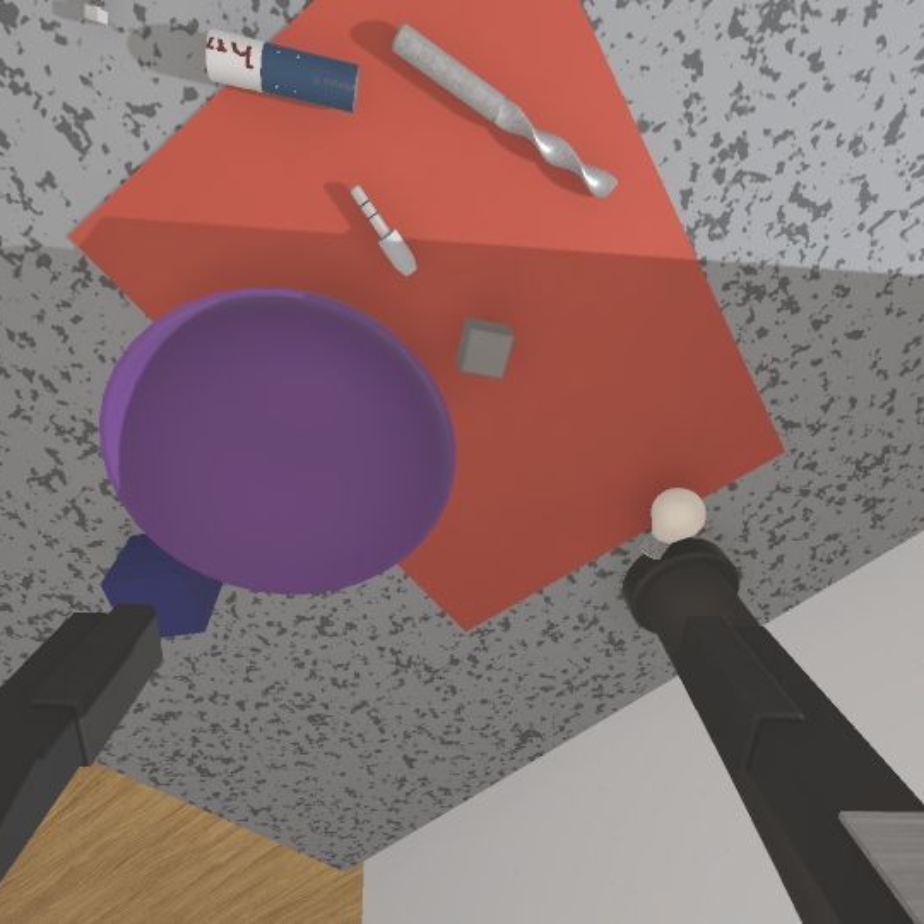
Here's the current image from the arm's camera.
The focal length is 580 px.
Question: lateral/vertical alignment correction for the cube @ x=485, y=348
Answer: Right: 0.034 m; up: 0.018 m.

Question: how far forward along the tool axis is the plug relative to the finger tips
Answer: 0.252 m.

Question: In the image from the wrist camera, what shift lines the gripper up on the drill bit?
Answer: Right: 0.035 m; up: 0.141 m.

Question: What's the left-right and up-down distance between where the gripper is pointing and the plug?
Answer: Left: 0.021 m; up: 0.080 m.

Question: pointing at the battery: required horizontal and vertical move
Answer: Left: 0.069 m; up: 0.153 m.

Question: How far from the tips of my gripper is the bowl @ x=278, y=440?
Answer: 0.299 m.

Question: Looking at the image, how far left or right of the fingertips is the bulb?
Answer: Right: 0.174 m.

